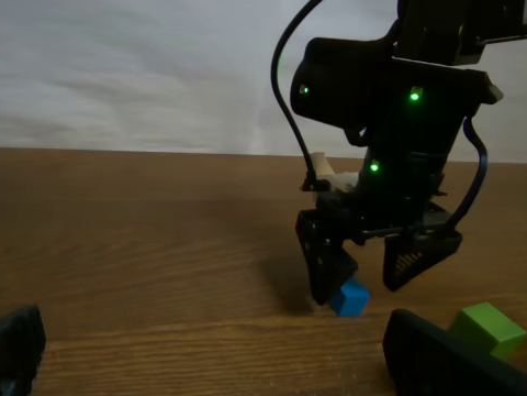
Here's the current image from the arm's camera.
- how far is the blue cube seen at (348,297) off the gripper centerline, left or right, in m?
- right by 0.13 meters
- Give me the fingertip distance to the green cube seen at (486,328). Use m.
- around 0.27 meters
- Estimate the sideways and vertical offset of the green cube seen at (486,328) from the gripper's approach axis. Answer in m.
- right by 0.20 meters / down by 0.13 meters
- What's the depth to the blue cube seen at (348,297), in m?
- around 0.34 meters
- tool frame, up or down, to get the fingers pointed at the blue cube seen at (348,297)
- down
